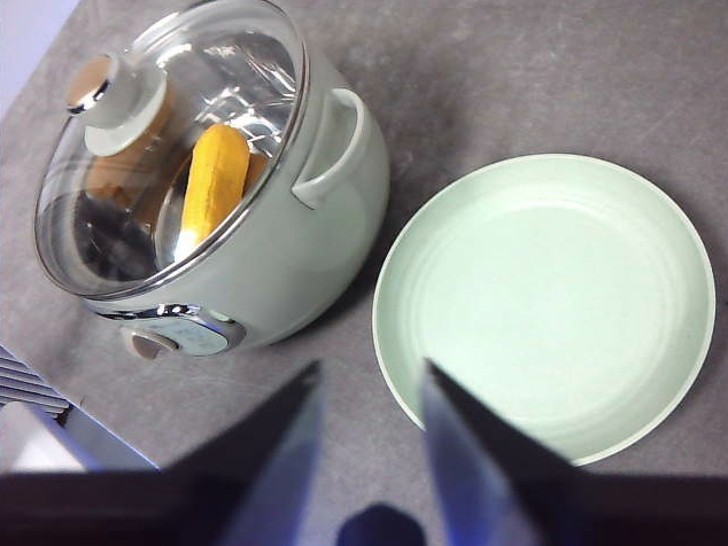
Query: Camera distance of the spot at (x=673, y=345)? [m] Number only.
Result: 0.281
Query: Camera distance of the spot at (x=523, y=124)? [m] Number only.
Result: 0.391
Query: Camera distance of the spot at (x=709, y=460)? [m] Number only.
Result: 0.263
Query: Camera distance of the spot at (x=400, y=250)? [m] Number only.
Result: 0.373
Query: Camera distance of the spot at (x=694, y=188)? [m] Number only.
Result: 0.315
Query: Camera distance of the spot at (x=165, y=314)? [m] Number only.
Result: 0.331
